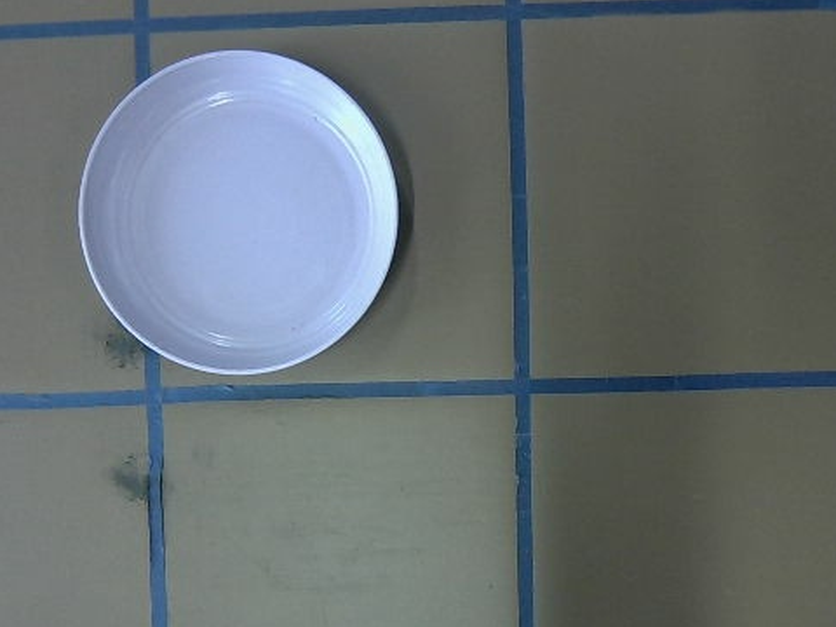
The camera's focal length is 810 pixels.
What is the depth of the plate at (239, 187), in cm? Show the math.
Real span ~ 19.8 cm
Edges: (237, 51), (237, 373)
Span in the image = 373 - 51 = 322 px
Distance = focal length * real span / span in the image = 810 * 19.8 / 322 = 49.8 cm
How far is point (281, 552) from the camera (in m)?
0.52
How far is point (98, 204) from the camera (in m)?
0.50
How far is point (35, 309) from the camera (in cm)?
52.5
